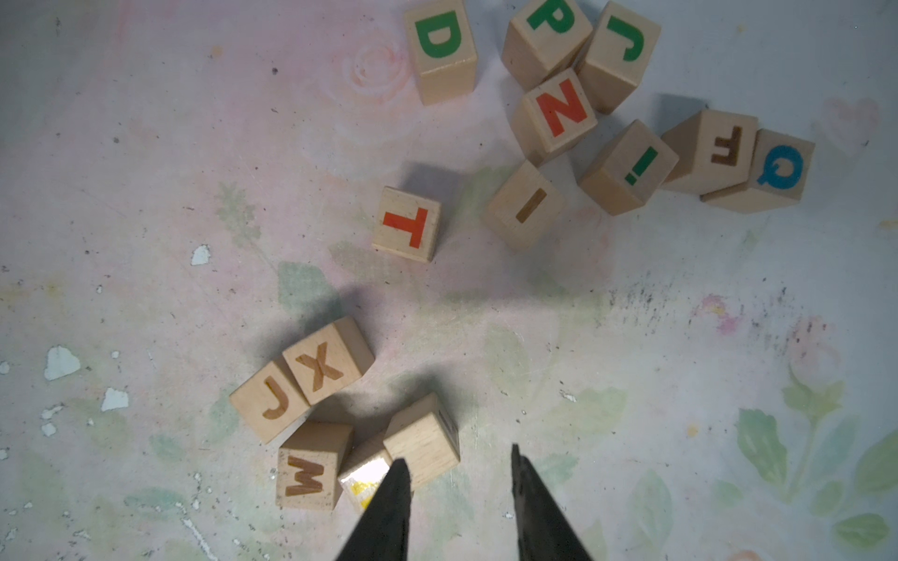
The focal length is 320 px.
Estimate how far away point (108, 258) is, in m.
0.18
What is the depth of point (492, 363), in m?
0.19
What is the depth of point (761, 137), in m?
0.16
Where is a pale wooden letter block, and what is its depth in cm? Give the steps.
Pixel: (313, 450)
Endpoints: (278, 463), (340, 467)
Size in pixels = sqrt((340 - 278)**2 + (467 - 463)**2) = 62 px
Physical size ~ 3.1 cm
Distance from the camera = focal length * physical size / size in pixels = 320 * 3.1 / 62 = 16.0 cm
